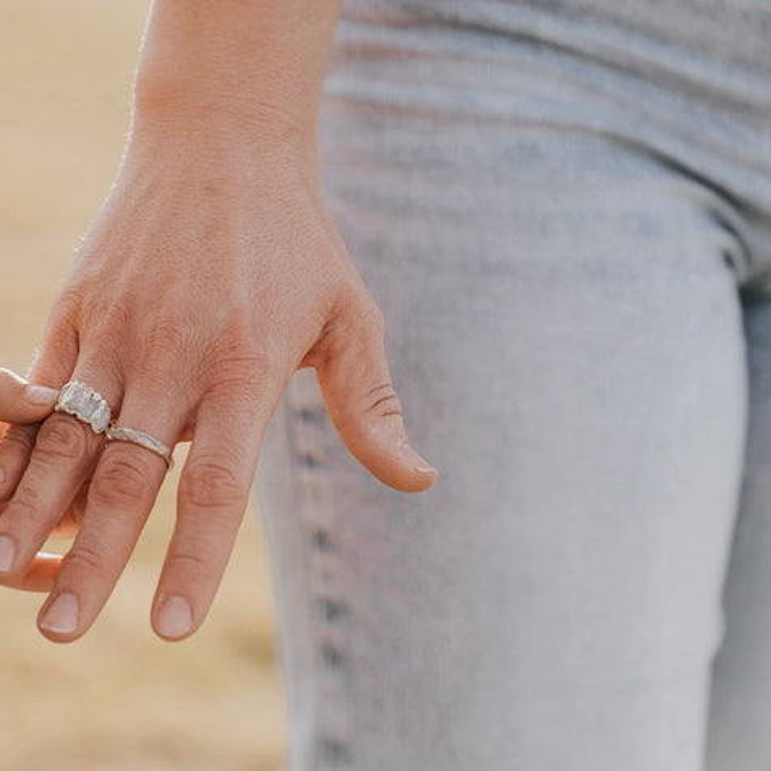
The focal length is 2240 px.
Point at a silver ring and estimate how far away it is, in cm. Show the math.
Location: (140, 441)
Edge pixels: (107, 428), (170, 454)
Size in the image = √((170 - 107)² + (454 - 428)²) = 68 px
Physical size ≈ 2.0 cm
Distance from the camera = focal length · physical size / size in the image = 2240 · 2.0 / 68 = 65.9 cm
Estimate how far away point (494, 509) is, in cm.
70.9
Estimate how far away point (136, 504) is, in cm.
65.2
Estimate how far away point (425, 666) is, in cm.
70.9
